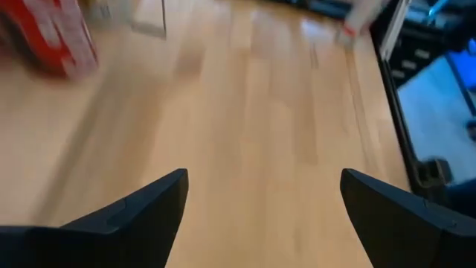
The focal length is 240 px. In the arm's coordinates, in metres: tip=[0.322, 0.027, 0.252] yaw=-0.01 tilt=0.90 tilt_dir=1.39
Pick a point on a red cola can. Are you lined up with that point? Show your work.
Red cola can: at (43, 28)
Spot straight below the gripper: (208, 244)
Error right in the image ≈ -0.150 m
Error up in the image ≈ 0.119 m
Image right, in the arm's axes = (cos(yaw), sin(yaw)) = (cos(-0.01), sin(-0.01)) = (1.000, -0.010)
Image up, in the arm's axes = (-sin(yaw), cos(yaw)) = (0.010, 1.000)
Move = error right * image right + error up * image up = -0.150 * (1.000, -0.010) + 0.119 * (0.010, 1.000) = (-0.149, 0.120) m
Goal = tip + move = (0.322, 0.027) + (-0.149, 0.120) = (0.173, 0.147) m
Length of the move = sqrt((-0.149)^2 + 0.120^2) = 0.191 m
Lined up (within 0.02 m)? 0.191 >= 0.02, so no
